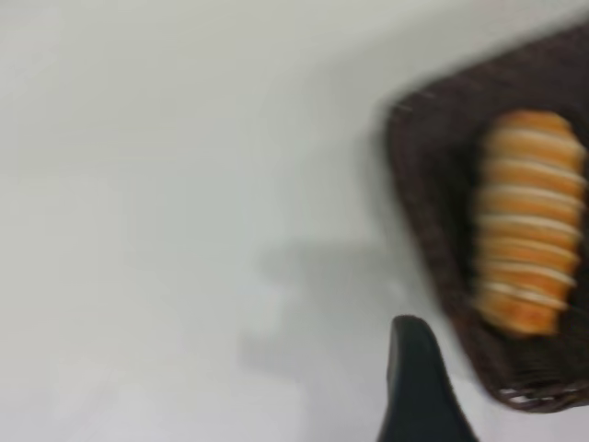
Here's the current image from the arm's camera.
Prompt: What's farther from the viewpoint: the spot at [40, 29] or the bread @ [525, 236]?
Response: The spot at [40, 29].

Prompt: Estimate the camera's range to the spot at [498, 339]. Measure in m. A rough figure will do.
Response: Roughly 0.36 meters.

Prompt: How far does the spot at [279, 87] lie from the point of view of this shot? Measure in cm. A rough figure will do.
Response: Roughly 45 centimeters.

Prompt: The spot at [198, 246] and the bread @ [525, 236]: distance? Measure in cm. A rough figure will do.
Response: Roughly 24 centimeters.

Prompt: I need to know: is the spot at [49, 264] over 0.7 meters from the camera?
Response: No.

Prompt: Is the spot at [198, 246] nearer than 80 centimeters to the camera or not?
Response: Yes.

